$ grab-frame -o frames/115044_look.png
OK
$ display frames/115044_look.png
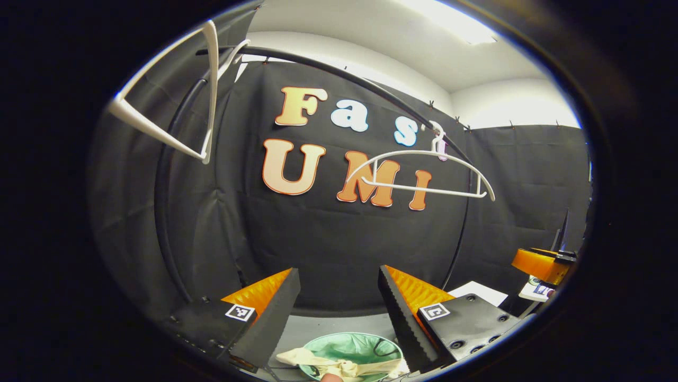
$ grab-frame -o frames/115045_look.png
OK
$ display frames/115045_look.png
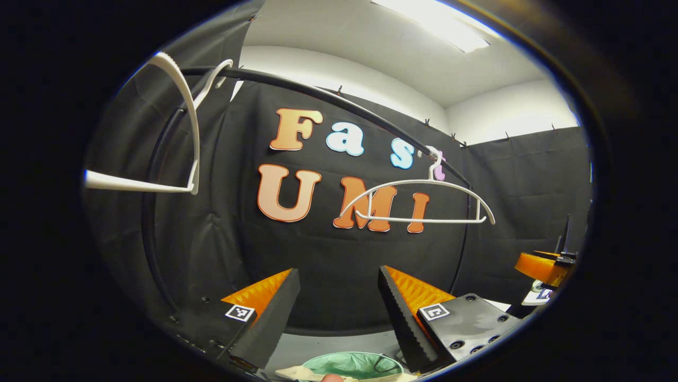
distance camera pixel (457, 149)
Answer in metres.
1.180
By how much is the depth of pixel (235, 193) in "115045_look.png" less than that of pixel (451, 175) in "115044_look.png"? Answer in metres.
0.272
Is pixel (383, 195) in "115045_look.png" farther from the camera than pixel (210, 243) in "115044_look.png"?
yes
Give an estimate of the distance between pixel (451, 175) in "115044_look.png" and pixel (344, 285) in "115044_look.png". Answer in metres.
1.149
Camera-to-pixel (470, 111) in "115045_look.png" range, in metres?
1.645
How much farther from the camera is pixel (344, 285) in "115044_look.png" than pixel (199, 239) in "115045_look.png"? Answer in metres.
0.377
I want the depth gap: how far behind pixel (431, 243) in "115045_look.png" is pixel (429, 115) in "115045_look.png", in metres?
0.841
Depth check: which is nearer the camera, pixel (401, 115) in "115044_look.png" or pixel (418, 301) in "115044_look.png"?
pixel (418, 301) in "115044_look.png"
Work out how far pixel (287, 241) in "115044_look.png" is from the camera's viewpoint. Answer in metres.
0.877
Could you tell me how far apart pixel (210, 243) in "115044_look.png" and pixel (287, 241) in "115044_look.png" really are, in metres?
0.431
